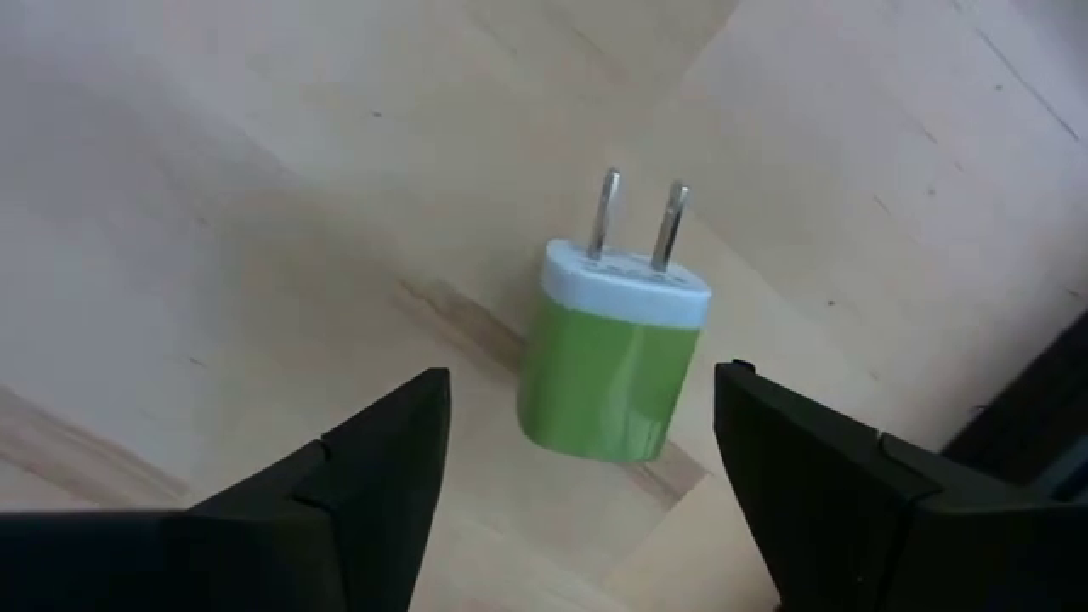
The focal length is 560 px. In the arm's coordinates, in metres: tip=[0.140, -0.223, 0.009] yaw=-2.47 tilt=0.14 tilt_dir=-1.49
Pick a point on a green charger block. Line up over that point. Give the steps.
Green charger block: pixel (616, 361)
Spot straight below the gripper: (595, 397)
Error right in the image: about 0.003 m
Error up in the image: about 0.008 m
Image right, in the arm's axes = (cos(yaw), sin(yaw)) = (cos(-2.47), sin(-2.47)) = (-0.783, -0.622)
Image up, in the arm's axes = (-sin(yaw), cos(yaw)) = (0.622, -0.783)
Move = error right * image right + error up * image up = 0.003 * (-0.783, -0.622) + 0.008 * (0.622, -0.783) = (0.003, -0.008) m
Goal = tip + move = (0.140, -0.223) + (0.003, -0.008) = (0.143, -0.231) m
Distance to move = sqrt(0.003^2 + (-0.008)^2) = 0.009 m
Lined up already (within 0.02 m)? 0.009 < 0.02, so yes
